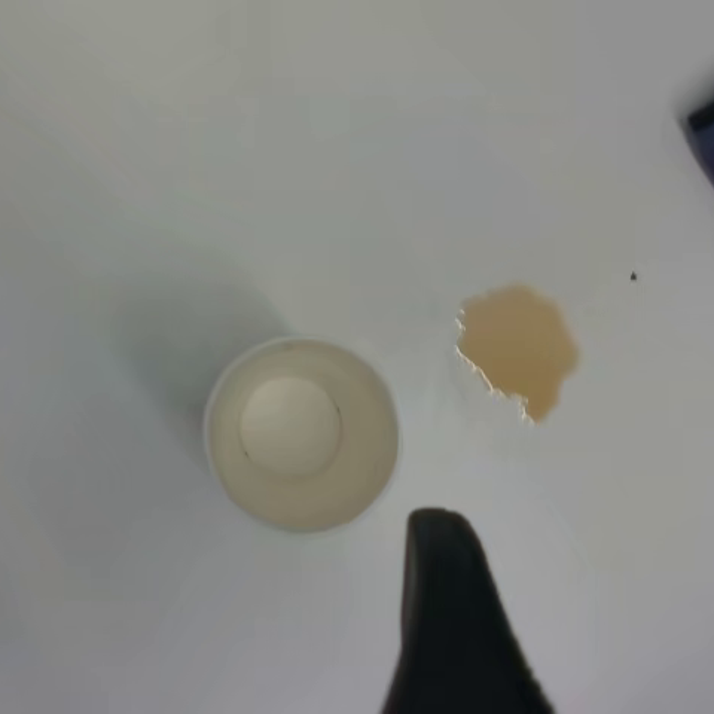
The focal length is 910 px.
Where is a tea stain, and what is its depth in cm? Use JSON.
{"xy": [516, 341], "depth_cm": 51.6}
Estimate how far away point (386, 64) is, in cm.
51.6
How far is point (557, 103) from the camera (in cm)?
51.8
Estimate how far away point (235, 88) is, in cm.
51.3
